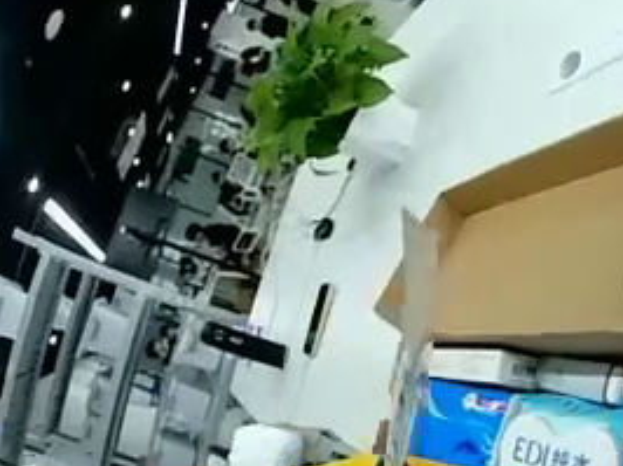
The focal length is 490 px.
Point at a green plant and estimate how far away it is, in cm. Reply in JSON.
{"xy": [322, 78], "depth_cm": 79.7}
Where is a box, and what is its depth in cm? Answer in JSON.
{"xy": [560, 242], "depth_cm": 35.4}
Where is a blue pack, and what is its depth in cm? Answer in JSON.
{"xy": [462, 415], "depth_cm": 39.1}
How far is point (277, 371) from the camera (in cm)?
118.3
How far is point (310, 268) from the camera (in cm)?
124.6
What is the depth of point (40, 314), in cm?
205.8
